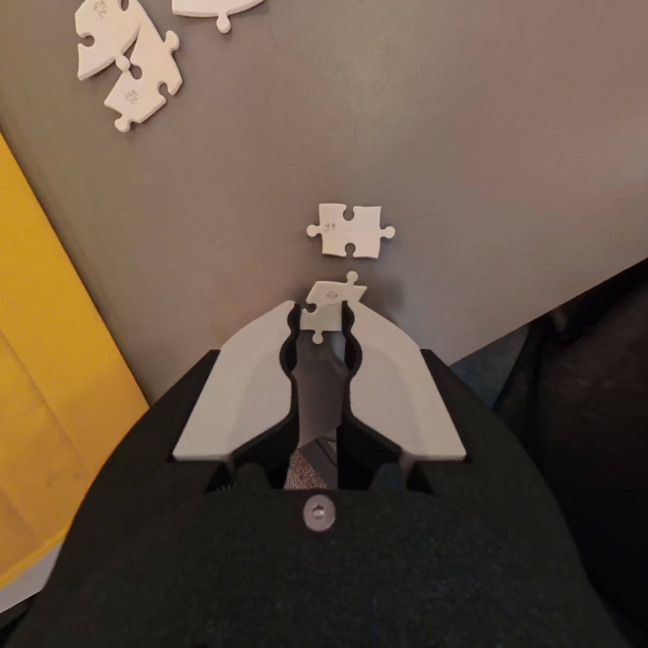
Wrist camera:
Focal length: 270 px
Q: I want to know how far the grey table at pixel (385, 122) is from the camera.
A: Somewhere near 12.5 cm.
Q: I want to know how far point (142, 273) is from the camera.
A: Somewhere near 14.9 cm.
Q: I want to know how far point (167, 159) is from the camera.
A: Somewhere near 13.3 cm.
